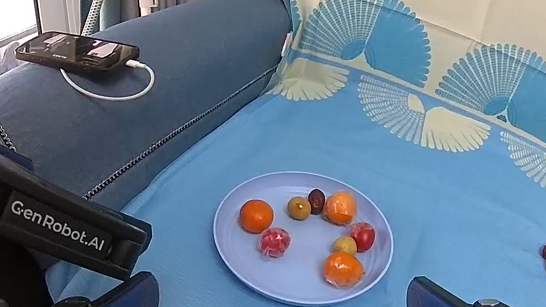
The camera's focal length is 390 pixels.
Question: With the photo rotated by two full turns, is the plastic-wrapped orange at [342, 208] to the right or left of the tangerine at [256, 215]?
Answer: right

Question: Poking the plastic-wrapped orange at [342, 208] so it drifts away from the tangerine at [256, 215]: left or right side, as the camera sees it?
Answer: left

